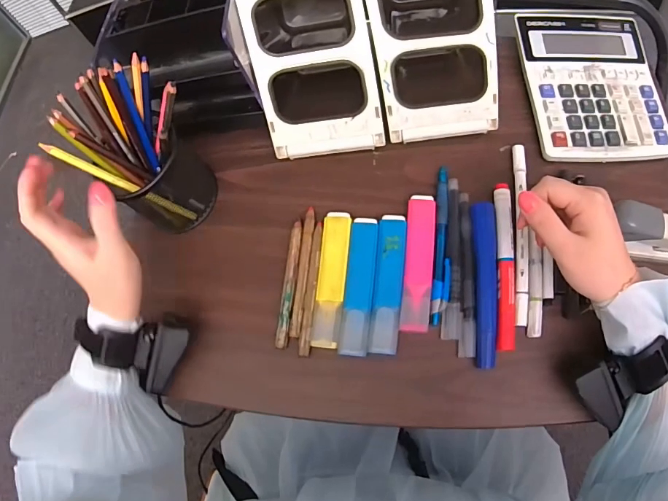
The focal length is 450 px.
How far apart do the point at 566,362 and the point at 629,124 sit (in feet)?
0.768

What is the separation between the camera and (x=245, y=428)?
1.796 ft

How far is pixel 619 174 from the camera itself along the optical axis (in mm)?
376

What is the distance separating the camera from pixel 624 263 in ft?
0.887

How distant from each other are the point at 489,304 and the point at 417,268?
69 mm

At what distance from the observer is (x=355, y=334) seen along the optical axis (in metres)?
0.367

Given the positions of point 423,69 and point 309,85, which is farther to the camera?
point 309,85

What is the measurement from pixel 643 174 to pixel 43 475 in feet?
1.999

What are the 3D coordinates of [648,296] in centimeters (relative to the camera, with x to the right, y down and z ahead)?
(22.4, 3.8, 25.8)

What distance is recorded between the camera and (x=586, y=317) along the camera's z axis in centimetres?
34.8

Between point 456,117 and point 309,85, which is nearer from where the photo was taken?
point 456,117

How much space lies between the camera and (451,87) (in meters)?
0.383

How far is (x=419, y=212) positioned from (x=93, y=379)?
309 millimetres

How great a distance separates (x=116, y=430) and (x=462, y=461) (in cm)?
38.8

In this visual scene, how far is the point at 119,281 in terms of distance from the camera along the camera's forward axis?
0.305m

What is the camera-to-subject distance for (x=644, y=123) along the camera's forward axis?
1.185 feet

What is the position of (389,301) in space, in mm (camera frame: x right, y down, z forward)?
(47, 42, 369)

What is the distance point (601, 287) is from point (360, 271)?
199mm

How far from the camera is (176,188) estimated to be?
422 millimetres

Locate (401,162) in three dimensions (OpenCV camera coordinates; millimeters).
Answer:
(65, -81, 416)
